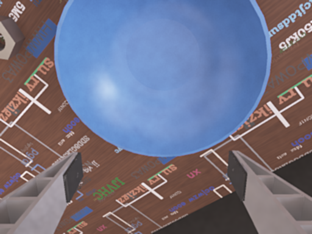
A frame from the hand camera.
Tell me by how much the surface at <143, 228> is farther from the camera than the bowl at <163, 70>. Answer: About 6.5 inches
In terms of distance to the camera, which is greater: the surface at <203, 137> or the surface at <253, 156>? Answer: The surface at <253, 156>
The surface at <102, 172> vs the surface at <234, 41>: is the first one farther from the camera? Answer yes or no. Answer: Yes
Tell me how far into the scene the surface at <26, 110> sits, measured from the camera. Answer: About 12.6 inches
What's the range from the camera to the surface at <175, 82>? Answer: About 11.0 inches
